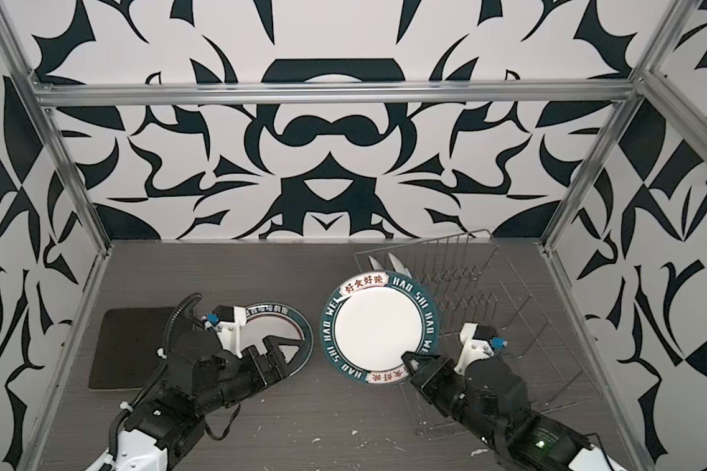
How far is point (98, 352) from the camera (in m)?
1.01
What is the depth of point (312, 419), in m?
0.94
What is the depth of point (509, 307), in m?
1.03
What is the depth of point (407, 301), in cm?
81.0
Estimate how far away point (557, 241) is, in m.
1.26
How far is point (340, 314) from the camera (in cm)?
83.4
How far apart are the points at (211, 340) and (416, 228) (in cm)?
79.9
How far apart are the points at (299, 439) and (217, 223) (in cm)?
61.7
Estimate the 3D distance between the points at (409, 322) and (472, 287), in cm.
36.4
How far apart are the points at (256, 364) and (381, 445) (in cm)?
35.5
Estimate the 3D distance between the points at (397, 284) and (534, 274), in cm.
60.1
